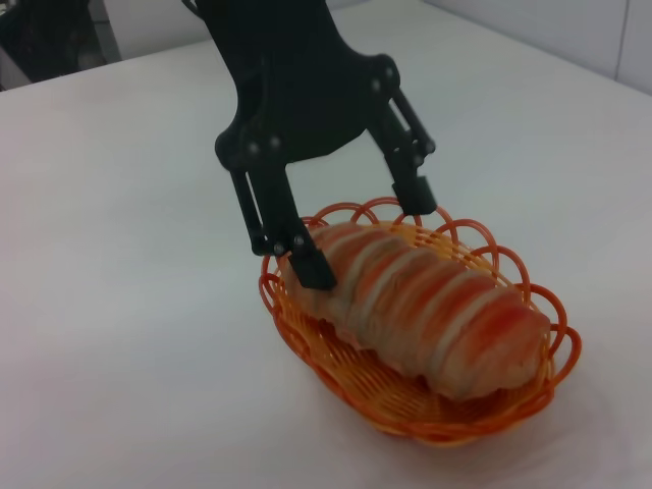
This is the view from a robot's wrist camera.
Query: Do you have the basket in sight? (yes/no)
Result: Yes.
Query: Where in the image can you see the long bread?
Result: (x=428, y=307)
